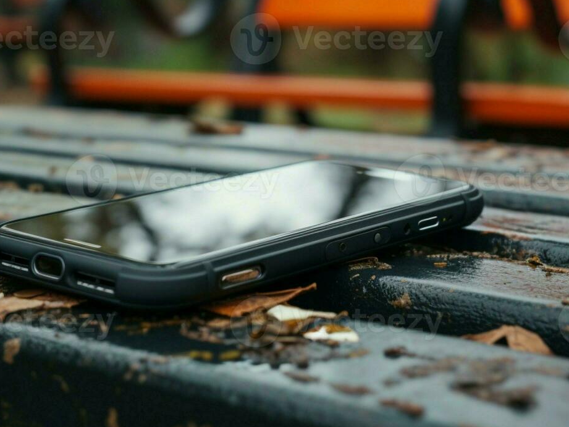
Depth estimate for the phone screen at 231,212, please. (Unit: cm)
37.4 cm.
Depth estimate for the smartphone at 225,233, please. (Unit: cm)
35.2 cm.
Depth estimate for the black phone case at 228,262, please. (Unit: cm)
32.9 cm.
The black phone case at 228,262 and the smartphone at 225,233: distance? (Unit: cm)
2.3 cm.
